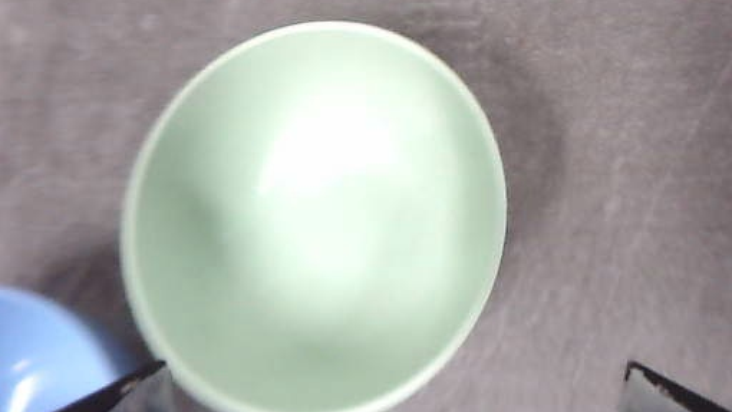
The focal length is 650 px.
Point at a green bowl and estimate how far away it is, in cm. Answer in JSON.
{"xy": [313, 223], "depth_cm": 27.1}
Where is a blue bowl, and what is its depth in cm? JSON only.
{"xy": [10, 349], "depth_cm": 28.2}
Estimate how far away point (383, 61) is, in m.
0.214
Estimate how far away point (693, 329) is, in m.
0.233
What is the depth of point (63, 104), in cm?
31.6
